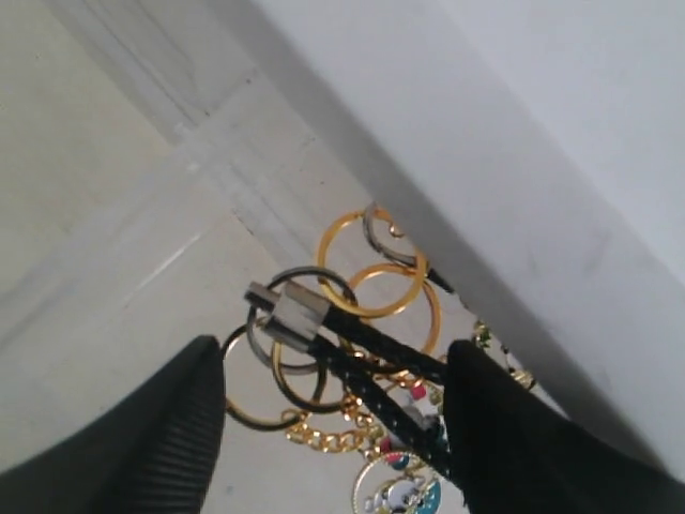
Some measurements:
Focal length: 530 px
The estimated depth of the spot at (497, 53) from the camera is 7.3 cm.
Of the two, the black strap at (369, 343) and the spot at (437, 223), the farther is the black strap at (369, 343).
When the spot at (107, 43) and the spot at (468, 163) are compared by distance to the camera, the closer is the spot at (468, 163).
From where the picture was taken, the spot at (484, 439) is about 9.2 cm away.
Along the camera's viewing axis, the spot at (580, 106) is 7.6 cm out.
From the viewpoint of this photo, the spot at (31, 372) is 27.9 cm away.
